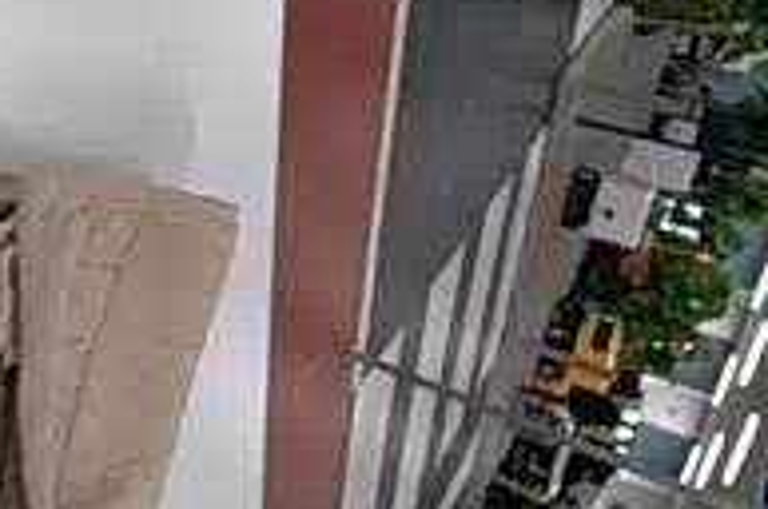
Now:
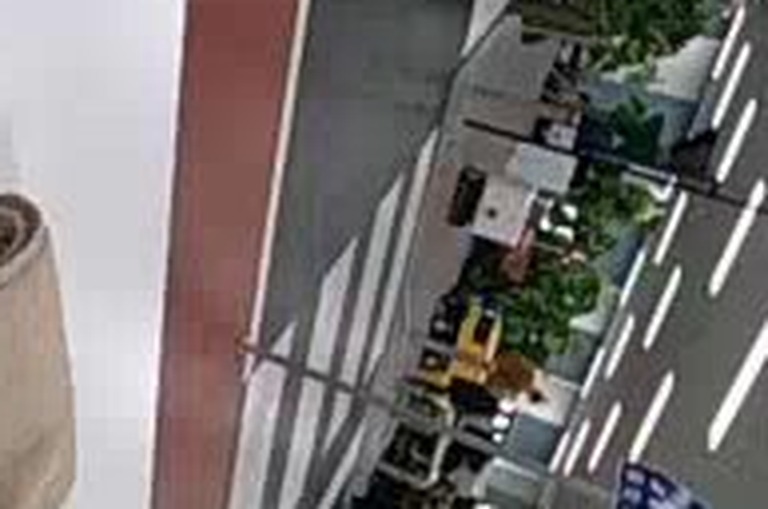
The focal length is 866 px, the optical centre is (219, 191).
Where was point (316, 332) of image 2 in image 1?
[425, 339]
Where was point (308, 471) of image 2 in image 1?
[421, 482]
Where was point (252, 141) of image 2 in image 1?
[354, 145]
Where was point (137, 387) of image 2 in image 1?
[245, 390]
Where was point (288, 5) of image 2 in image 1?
[387, 5]
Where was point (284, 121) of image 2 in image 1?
[386, 123]
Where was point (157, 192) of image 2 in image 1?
[261, 185]
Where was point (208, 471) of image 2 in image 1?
[318, 482]
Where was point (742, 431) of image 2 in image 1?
out of view
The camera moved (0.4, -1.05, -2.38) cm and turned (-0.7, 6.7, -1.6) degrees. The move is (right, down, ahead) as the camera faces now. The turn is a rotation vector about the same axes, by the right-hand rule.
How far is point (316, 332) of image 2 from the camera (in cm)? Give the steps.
In image 1: (425, 339)
Lens distortion: small
Without the rotation = (425, 339) rotated by (0.7, -6.7, 1.6) degrees = (316, 329)
Parallax in y = 329 − 332 = -3 px, too small to triangulate
Depth by eye ≈ 489.4 cm
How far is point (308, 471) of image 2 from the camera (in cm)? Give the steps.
In image 1: (421, 482)
Lens distortion: small
Without the rotation = (421, 482) rotated by (0.7, -6.7, 1.6) degrees = (308, 469)
Parallax in y = 469 − 471 = -2 px, too small to triangulate
Depth by eye ≈ 603.9 cm
